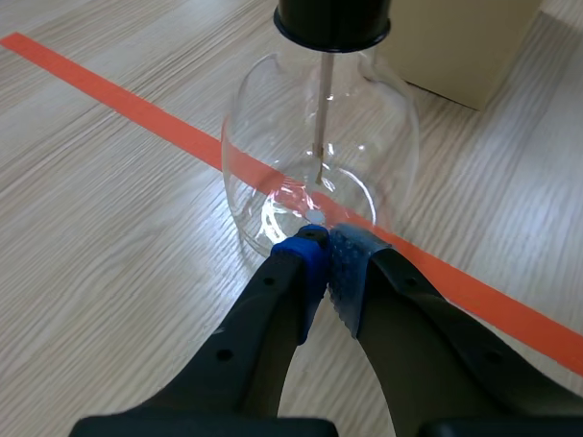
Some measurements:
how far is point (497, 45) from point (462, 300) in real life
16.4 cm
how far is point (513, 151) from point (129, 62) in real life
29.6 cm
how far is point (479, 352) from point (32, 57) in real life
38.0 cm
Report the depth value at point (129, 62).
30.6 cm
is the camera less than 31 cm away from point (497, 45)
yes
